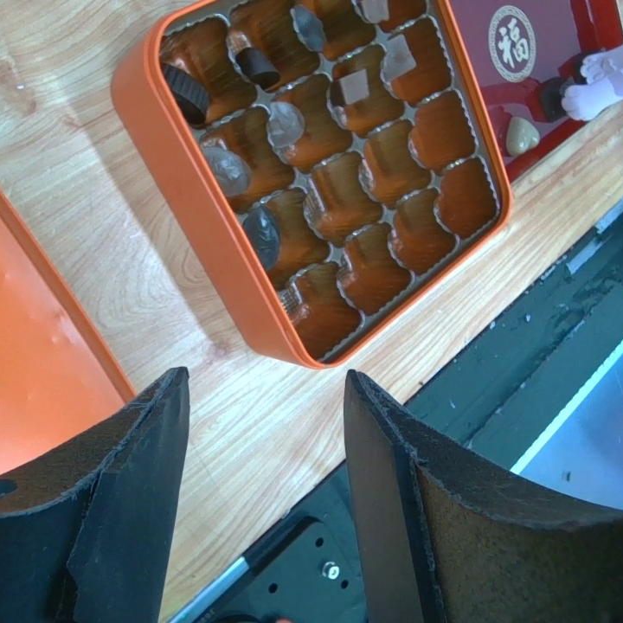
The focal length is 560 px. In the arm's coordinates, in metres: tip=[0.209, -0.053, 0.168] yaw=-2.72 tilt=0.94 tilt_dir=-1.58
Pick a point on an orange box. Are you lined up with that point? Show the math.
Orange box: pixel (367, 195)
Where the gripper would land, going straight down: (113, 338)
Gap right in the image ≈ 0.132 m
Gap up in the image ≈ 0.079 m
Image right, in the arm's axes = (cos(yaw), sin(yaw)) = (cos(-2.72), sin(-2.72)) = (-0.912, -0.409)
Image up, in the arm's axes = (-sin(yaw), cos(yaw)) = (0.409, -0.912)
Move = gap right * image right + gap up * image up = 0.132 * (-0.912, -0.409) + 0.079 * (0.409, -0.912) = (-0.088, -0.126) m
Target = tip + move = (0.209, -0.053) + (-0.088, -0.126) = (0.121, -0.179) m
Length of the move = sqrt((-0.088)^2 + (-0.126)^2) = 0.154 m
Lined up (within 0.02 m)? 0.154 >= 0.02, so no
